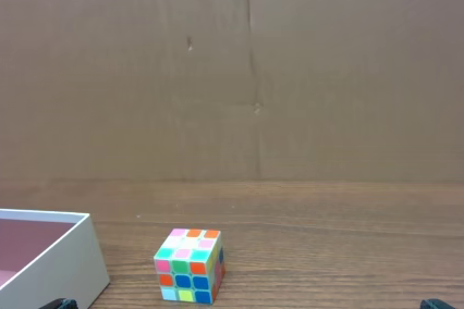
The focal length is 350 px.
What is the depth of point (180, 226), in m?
0.512
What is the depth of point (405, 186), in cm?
57.3
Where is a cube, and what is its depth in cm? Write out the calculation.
Location: (188, 257)
Edge pixels: (187, 302), (191, 229)
Apparent span = sqrt((191 - 187)^2 + (302 - 229)^2) = 73 px
Actual span: about 7.7 cm
Depth = focal length * actual span / apparent span = 350 * 7.7 / 73 = 36.9 cm
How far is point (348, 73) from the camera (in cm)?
53.6
